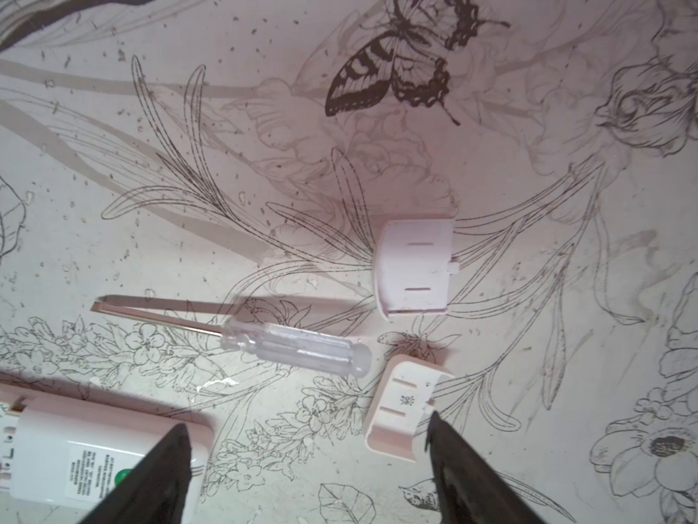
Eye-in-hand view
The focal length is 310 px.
**Question:** After a 40 mm push forward along its pointing axis, is the end effector still shy of the small white cover at pixel (396, 411)? Reply YES or NO.
**Answer:** YES

**Question:** If we only count the gripper's forward direction, how far is the screwdriver at pixel (258, 336) from the fingertips? Tell me briefly.
**Answer:** Looks like 75 mm.

**Question:** Should you shift left or right to be lined up with the small white cover at pixel (396, 411)? Tell me briefly.
**Answer:** That's right.

